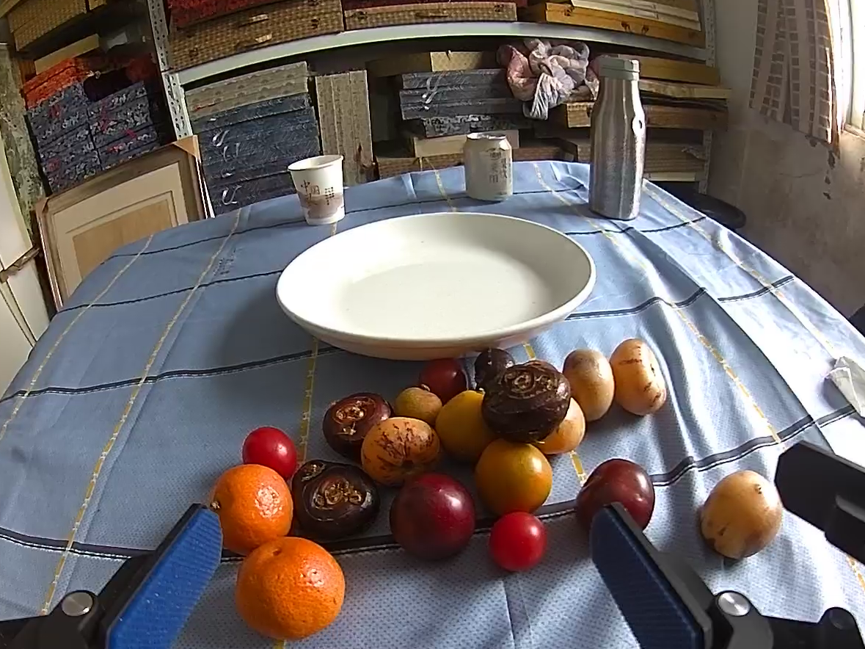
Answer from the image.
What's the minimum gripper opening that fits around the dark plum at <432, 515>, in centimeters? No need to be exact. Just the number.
4

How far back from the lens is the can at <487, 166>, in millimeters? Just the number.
540

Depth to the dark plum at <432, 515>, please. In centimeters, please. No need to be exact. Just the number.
19

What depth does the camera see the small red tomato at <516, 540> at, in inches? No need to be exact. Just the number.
7

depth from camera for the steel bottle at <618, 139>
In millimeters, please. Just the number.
447

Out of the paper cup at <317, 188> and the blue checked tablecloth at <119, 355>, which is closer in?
blue checked tablecloth

